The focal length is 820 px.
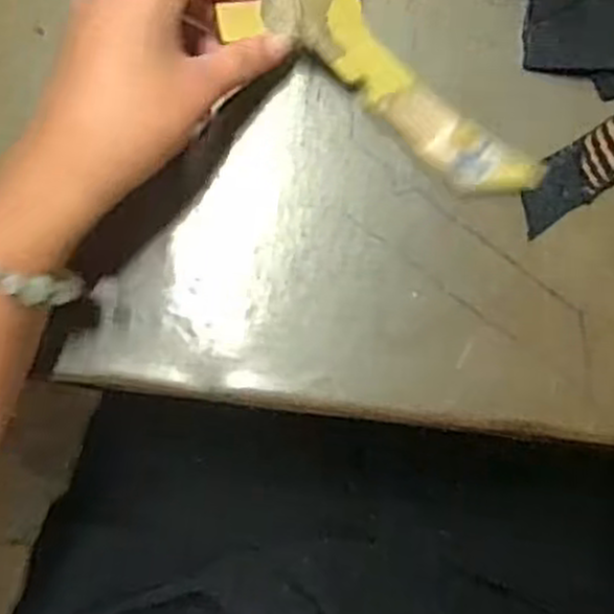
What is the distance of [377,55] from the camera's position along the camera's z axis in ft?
1.204

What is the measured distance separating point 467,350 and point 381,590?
6.66 inches

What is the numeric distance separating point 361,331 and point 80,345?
0.399 feet

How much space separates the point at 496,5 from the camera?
1.254 ft

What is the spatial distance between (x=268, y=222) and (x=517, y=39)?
14.9 cm

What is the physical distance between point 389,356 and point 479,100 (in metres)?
0.124

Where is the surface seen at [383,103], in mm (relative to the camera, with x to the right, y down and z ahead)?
(35, -94, 370)

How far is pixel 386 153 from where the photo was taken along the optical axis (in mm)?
373

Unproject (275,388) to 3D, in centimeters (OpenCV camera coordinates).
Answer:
(-1.4, 3.3, 36.5)

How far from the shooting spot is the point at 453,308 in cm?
37.2

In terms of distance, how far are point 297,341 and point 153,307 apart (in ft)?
0.213

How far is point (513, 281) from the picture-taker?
37.4 centimetres

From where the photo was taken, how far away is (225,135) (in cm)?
37.0

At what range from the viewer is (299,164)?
37.2 cm

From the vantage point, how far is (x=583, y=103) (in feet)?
1.244

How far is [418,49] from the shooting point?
0.377 meters

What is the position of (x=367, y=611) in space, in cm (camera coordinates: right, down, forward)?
(3.1, 15.5, 47.2)

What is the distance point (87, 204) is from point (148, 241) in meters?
0.068
